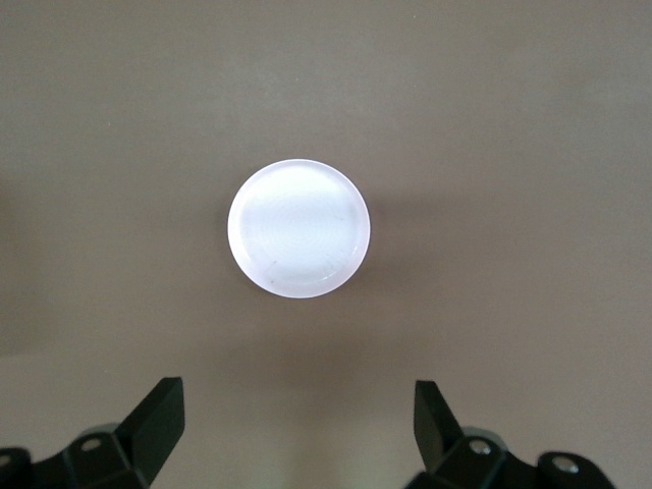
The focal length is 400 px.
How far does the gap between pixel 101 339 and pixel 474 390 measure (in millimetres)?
554

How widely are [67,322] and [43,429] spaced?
18.4 cm

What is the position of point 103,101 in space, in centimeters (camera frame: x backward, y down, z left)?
(-48.1, -17.8, 27.7)

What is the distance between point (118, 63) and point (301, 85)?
0.725 feet

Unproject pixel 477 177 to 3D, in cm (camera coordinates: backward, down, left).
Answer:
(-52.2, -9.1, -19.7)

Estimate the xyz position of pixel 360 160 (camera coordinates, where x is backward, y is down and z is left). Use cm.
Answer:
(-51.1, -11.1, -4.1)

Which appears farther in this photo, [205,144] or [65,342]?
[65,342]

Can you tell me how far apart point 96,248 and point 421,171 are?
0.445 meters

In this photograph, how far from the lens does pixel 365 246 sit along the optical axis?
1.714 feet

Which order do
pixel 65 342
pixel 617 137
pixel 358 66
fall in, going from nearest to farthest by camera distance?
pixel 358 66 → pixel 617 137 → pixel 65 342

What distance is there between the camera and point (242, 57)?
0.475 metres

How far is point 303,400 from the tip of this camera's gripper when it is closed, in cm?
46.3

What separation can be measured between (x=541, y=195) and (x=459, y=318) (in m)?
0.203

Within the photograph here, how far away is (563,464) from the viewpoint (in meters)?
0.096

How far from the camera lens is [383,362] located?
581 mm

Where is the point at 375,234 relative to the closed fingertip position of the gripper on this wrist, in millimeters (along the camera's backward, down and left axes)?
(-372, -75, -74)

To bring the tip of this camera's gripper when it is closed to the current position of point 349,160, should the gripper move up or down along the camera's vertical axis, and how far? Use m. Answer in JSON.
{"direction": "up", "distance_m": 0.171}

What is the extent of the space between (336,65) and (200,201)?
0.243 metres

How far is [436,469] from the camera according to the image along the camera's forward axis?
0.317 feet

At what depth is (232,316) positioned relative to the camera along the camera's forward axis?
556 millimetres

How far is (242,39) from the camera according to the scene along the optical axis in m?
0.470

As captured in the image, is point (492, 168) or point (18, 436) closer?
point (492, 168)

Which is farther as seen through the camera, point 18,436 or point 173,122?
point 18,436

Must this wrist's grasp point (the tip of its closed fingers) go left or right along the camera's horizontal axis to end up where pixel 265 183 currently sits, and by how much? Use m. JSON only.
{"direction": "left", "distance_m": 0.071}

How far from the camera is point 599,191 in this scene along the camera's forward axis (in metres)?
0.531

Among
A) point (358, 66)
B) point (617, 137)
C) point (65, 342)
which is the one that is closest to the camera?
point (358, 66)

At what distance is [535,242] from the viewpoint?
0.546m
